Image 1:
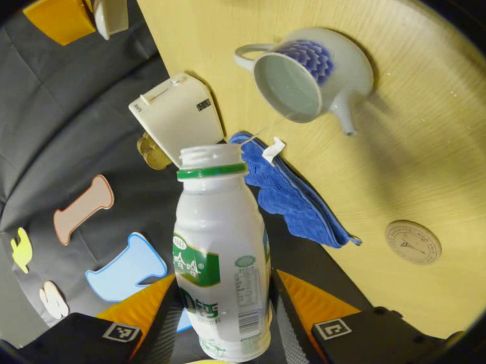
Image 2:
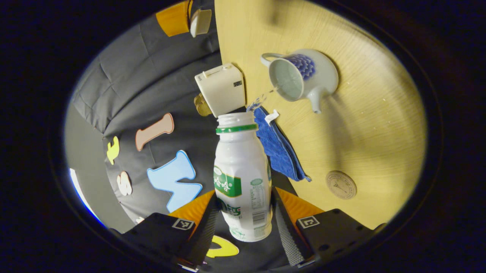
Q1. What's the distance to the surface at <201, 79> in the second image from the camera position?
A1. Approx. 0.365 m.

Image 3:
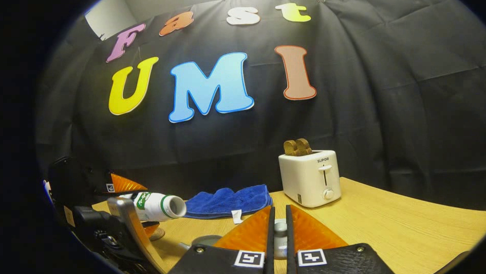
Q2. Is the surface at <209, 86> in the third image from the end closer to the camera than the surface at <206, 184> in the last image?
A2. Yes.

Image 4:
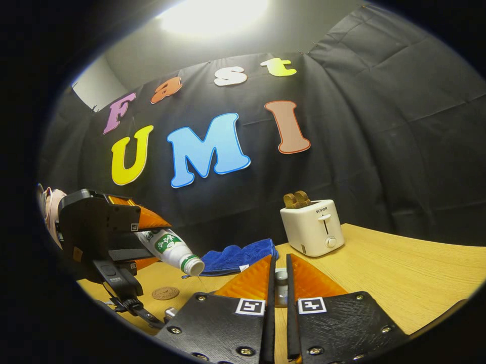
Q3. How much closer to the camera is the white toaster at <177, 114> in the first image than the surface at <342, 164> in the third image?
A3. 0.236 m.

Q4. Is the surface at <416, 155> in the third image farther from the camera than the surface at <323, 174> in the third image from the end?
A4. Yes.

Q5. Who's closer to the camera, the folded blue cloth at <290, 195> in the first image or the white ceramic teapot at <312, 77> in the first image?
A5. The white ceramic teapot.

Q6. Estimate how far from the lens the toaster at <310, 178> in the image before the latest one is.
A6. Approx. 0.383 m.

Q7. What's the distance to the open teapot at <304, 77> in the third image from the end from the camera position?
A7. Approx. 0.105 m.

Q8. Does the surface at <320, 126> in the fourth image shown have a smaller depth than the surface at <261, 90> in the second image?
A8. No.

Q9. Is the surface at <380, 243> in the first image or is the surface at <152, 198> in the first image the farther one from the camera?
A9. The surface at <152, 198> in the first image.

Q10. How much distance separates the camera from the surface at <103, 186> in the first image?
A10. Approx. 0.555 m.

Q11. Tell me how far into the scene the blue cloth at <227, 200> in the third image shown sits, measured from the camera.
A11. Approx. 0.479 m.

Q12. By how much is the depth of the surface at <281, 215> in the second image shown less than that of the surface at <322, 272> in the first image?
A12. 0.440 m.

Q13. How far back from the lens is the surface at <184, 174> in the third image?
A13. Approx. 0.659 m.

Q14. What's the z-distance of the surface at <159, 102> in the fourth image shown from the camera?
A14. Approx. 0.838 m.

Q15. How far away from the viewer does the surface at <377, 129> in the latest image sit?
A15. Approx. 0.451 m.

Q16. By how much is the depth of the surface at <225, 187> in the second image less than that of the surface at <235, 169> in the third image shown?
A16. 0.559 m.

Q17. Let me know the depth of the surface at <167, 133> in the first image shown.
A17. Approx. 0.404 m.

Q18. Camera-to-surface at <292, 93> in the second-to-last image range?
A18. Approx. 0.696 m.

